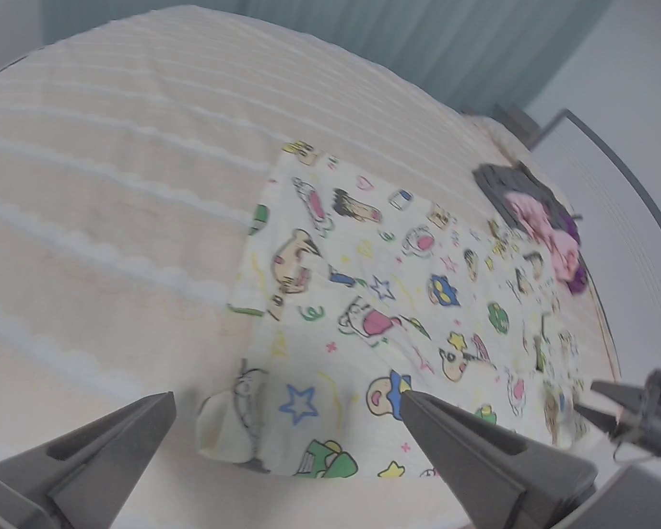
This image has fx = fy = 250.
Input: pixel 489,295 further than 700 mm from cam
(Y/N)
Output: N
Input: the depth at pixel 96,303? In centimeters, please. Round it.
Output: Approx. 11 cm
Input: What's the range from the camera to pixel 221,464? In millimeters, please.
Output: Approx. 100 mm
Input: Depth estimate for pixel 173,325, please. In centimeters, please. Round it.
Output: Approx. 13 cm
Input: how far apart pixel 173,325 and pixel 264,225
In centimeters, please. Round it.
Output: Approx. 11 cm
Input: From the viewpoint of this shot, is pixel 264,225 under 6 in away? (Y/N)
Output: N
